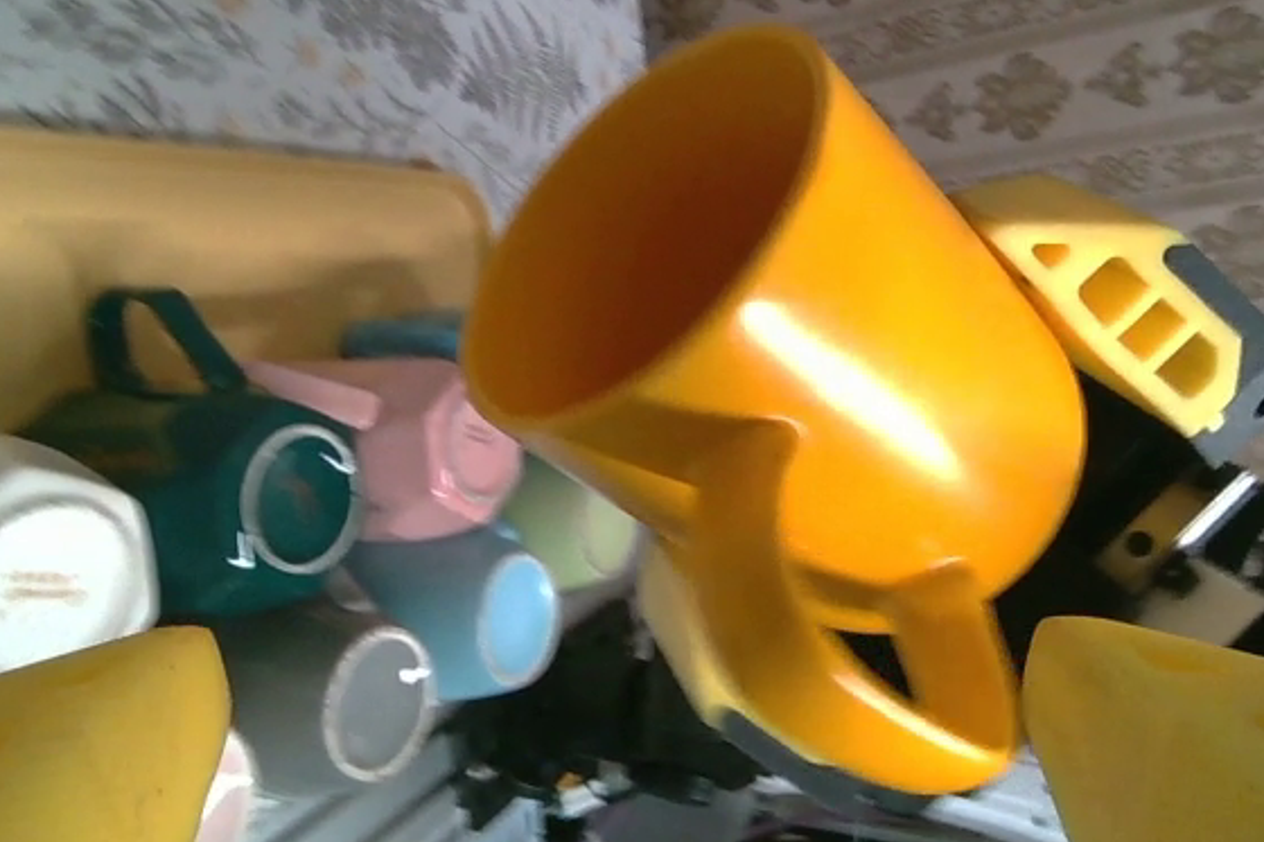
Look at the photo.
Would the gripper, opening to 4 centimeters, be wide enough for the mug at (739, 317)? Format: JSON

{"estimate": false}

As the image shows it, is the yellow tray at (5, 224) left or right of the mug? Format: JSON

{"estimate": "left"}

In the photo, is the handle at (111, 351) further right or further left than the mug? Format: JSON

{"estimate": "left"}

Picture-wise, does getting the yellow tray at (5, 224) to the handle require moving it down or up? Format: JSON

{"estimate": "down"}

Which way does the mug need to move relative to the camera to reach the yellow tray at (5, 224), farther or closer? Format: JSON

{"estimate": "farther"}

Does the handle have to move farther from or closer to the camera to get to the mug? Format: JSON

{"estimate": "closer"}

